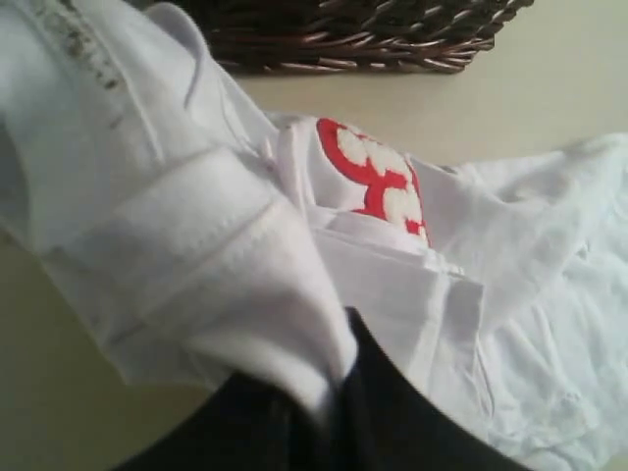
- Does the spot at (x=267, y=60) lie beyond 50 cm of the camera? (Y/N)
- N
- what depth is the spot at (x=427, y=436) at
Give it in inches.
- 2.6 in
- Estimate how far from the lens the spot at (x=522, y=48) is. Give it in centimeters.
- 50.7 cm
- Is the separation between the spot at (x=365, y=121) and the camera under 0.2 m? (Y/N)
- N
